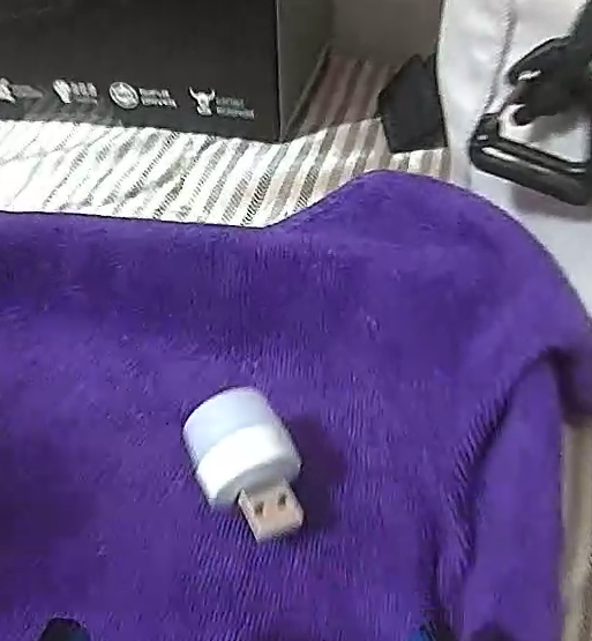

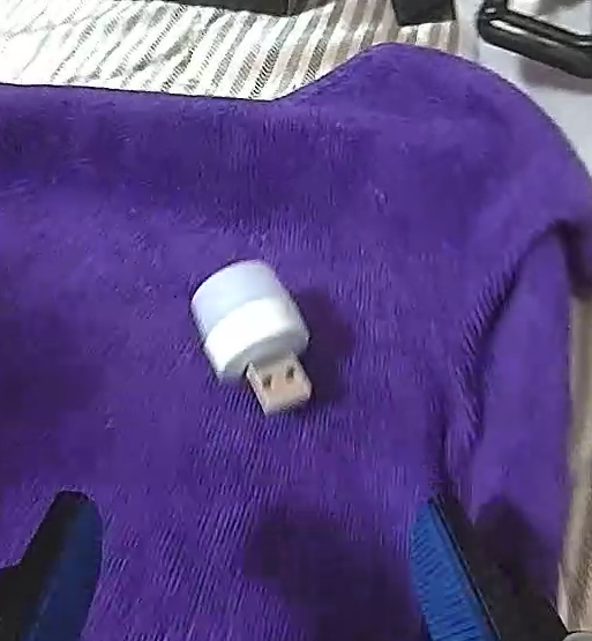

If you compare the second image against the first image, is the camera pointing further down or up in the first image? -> Up.
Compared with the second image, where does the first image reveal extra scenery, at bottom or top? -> Top.
